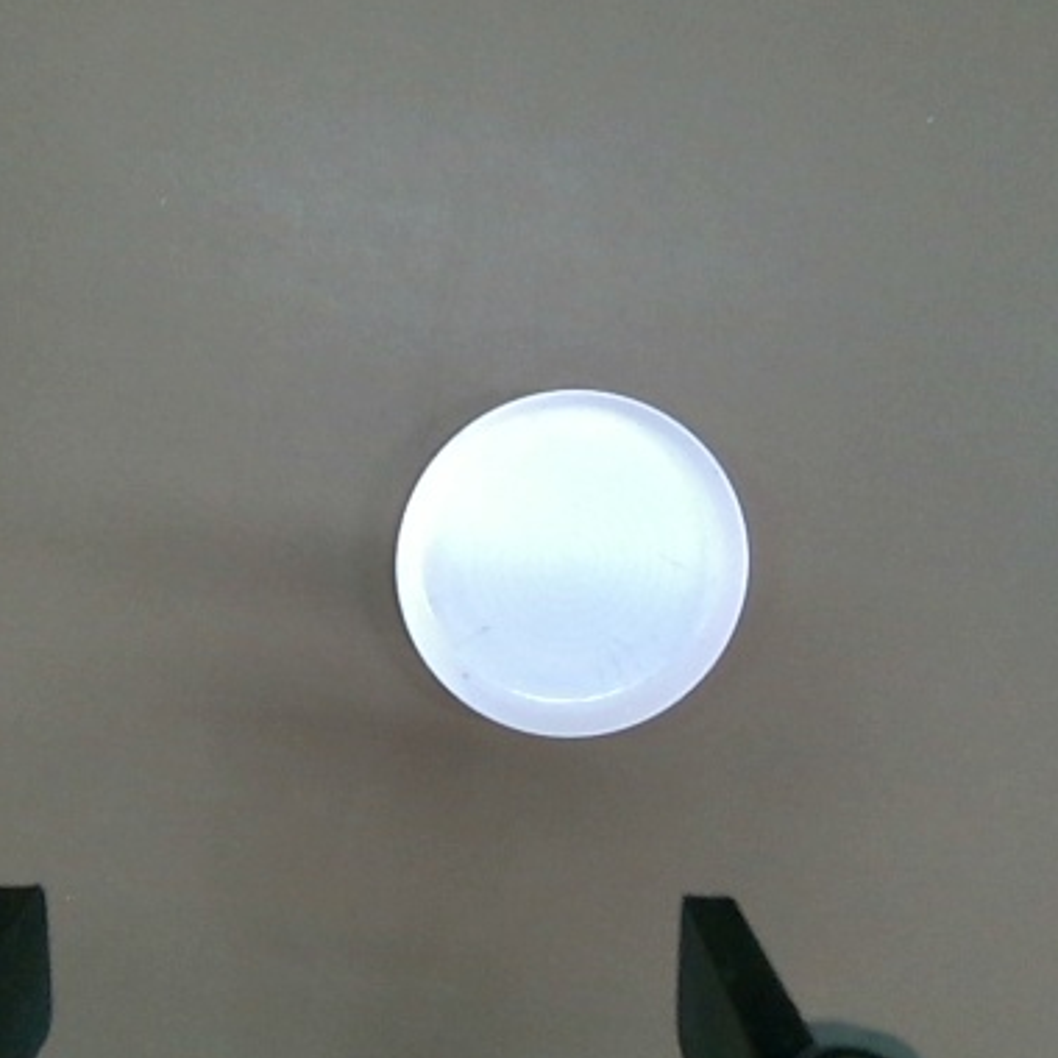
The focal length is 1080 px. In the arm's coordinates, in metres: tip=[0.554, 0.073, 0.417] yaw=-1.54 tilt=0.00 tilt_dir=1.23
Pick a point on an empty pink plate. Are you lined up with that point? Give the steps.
Empty pink plate: at (574, 566)
Spot straight below the gripper: (418, 552)
Error right in the image ≈ 0.084 m
Error up in the image ≈ -0.010 m
Image right, in the arm's axes = (cos(yaw), sin(yaw)) = (cos(-1.54), sin(-1.54)) = (0.031, -1.000)
Image up, in the arm's axes = (-sin(yaw), cos(yaw)) = (1.000, 0.031)
Move = error right × image right + error up × image up = 0.084 × (0.031, -1.000) + (-0.010) × (1.000, 0.031) = (-0.007, -0.084) m
New position = tip + move = (0.554, 0.073) + (-0.007, -0.084) = (0.547, -0.011) m
Distance to move = √((-0.007)² + (-0.084)²) = 0.084 m
Lined up (within 0.02 m)? 0.084 ≥ 0.02, so no
